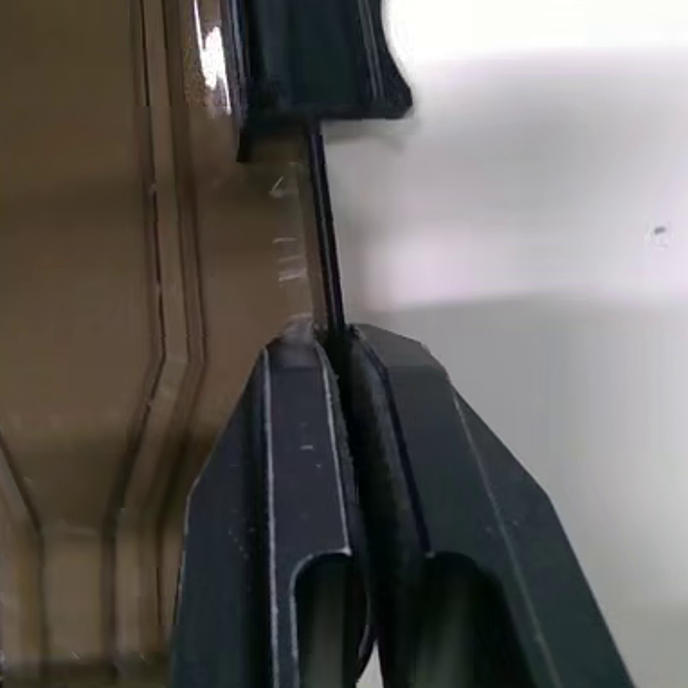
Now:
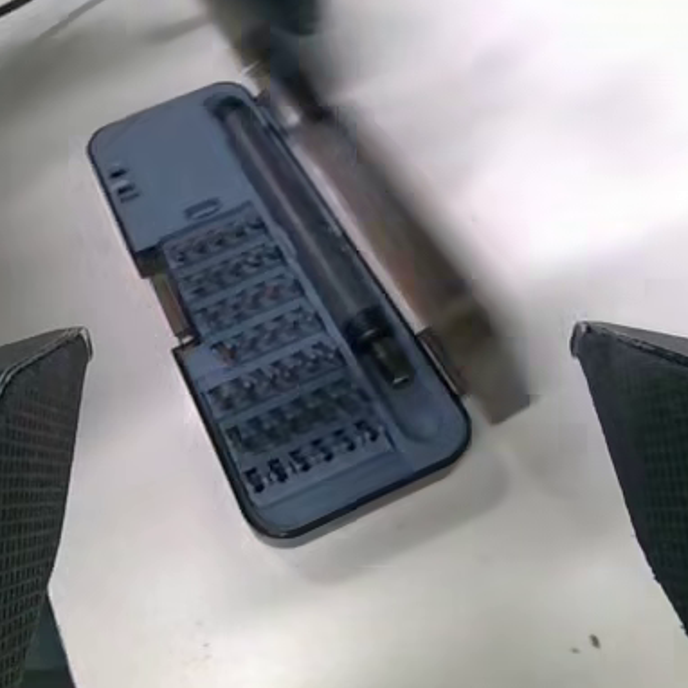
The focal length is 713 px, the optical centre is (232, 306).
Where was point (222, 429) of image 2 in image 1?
out of view
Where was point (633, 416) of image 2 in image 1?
on the gripper
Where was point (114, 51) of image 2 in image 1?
out of view
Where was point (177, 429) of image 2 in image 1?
out of view
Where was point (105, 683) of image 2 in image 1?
out of view
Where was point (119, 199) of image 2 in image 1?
out of view
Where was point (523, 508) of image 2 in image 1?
out of view
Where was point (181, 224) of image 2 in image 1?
out of view
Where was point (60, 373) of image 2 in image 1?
on the gripper
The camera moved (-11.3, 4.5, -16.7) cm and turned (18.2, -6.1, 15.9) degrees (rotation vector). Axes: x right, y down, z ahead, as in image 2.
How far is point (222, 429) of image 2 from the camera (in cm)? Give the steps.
In image 1: out of view, so can't triangulate
Depth by eye: about 24.3 cm
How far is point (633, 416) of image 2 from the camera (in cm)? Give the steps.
In image 1: it moves with the camera, so can't triangulate
Depth by eye: about 8.9 cm
